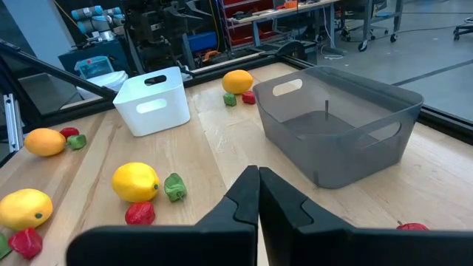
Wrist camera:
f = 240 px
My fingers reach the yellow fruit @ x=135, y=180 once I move 14cm to the left, 10cm down and 16cm forward.
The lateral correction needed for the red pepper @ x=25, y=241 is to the left.
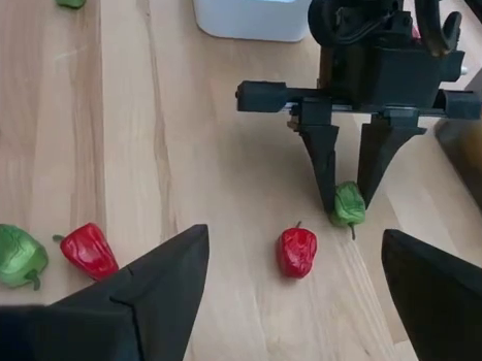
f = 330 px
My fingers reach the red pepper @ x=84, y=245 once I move 12cm to the left, 5cm down and 8cm forward.
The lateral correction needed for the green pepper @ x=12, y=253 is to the left.
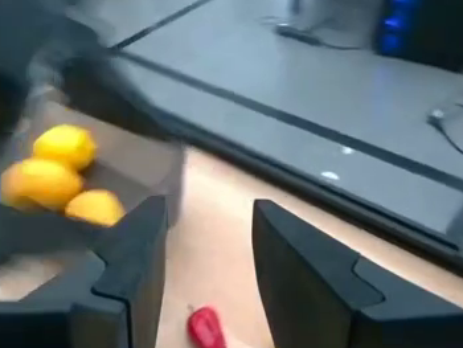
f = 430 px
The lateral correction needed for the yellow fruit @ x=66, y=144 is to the left.
